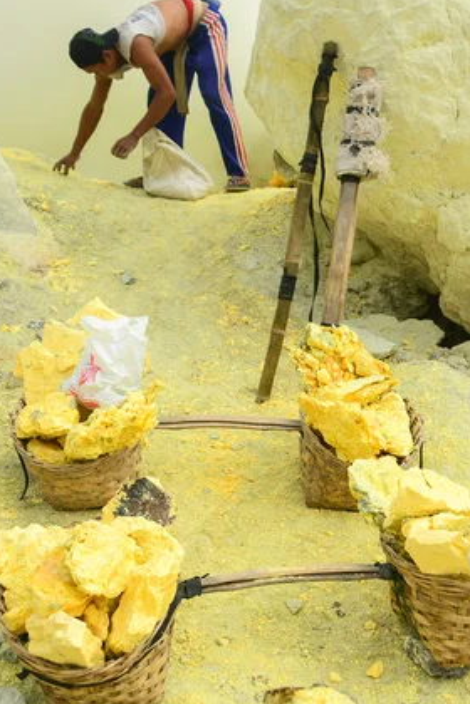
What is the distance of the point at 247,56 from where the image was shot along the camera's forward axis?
20.1 ft

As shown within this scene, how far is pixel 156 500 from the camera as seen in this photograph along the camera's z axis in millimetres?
2079

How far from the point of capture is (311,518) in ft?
8.10

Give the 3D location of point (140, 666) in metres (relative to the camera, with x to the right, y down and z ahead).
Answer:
(-0.18, 0.59, 1.67)

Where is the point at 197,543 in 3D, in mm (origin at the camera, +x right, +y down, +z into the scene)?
(-99, 508, 2339)

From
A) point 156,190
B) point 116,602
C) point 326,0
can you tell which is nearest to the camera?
point 116,602

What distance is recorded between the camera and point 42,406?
245 centimetres

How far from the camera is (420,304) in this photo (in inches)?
149

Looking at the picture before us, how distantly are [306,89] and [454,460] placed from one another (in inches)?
63.2

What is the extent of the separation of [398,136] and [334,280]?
65cm

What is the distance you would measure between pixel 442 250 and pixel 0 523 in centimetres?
192

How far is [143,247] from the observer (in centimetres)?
414

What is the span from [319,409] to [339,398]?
0.21 feet

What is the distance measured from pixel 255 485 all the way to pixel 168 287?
143cm

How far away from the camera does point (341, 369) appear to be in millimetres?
2609

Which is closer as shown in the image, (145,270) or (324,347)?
(324,347)

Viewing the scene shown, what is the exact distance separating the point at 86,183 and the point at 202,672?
323 centimetres

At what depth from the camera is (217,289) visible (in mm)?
3850

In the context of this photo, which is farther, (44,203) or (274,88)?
(44,203)

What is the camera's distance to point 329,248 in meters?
3.85

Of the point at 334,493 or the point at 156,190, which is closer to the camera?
the point at 334,493

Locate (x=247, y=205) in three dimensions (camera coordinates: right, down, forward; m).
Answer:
(0.06, -0.76, 4.46)

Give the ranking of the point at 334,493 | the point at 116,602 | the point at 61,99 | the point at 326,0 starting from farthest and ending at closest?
the point at 61,99, the point at 326,0, the point at 334,493, the point at 116,602
